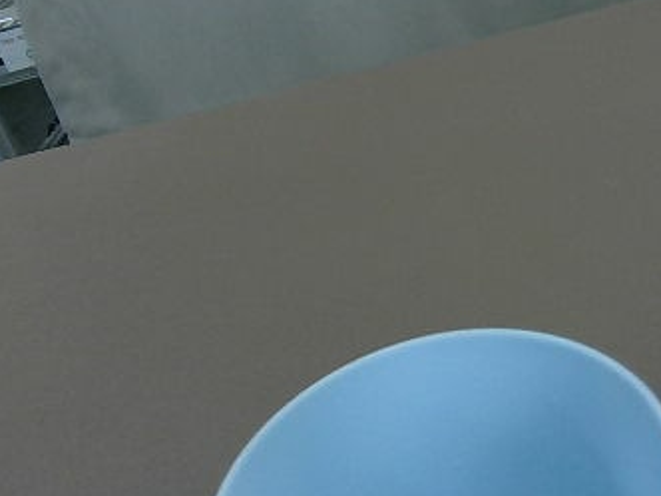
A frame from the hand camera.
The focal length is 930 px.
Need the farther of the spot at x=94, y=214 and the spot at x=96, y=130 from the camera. the spot at x=96, y=130
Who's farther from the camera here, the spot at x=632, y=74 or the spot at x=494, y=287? the spot at x=632, y=74
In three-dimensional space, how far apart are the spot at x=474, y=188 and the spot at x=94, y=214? 8.2 in
